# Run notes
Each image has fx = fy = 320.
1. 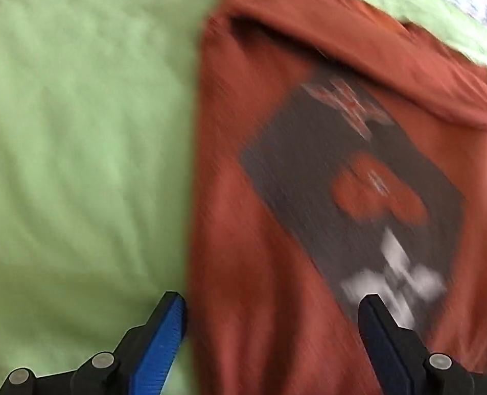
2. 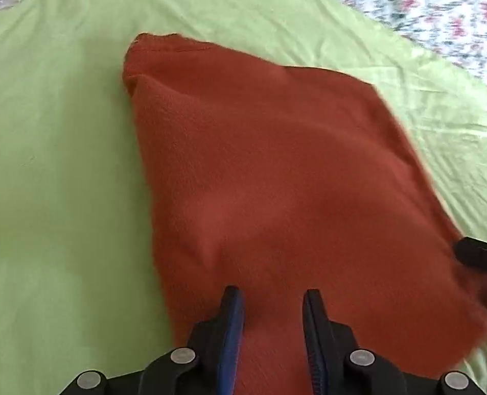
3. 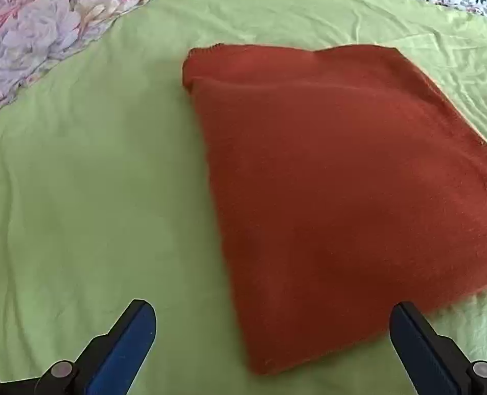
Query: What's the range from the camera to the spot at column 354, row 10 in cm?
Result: Maybe 46.0 cm.
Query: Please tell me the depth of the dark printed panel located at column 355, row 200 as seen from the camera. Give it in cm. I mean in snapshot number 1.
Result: The dark printed panel located at column 355, row 200 sits about 17.0 cm away.
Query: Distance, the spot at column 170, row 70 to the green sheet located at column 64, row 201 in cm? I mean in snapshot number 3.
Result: Around 21.5 cm, point to point.
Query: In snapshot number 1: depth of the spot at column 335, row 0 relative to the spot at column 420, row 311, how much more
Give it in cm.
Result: 15.2 cm.
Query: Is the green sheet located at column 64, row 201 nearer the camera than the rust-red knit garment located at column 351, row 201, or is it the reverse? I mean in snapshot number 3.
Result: Should be the rust-red knit garment.
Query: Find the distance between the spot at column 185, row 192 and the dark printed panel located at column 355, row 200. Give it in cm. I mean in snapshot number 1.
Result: approx 9.4 cm
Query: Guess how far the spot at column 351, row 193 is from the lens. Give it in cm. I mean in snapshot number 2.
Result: Roughly 20.3 cm from the viewpoint.
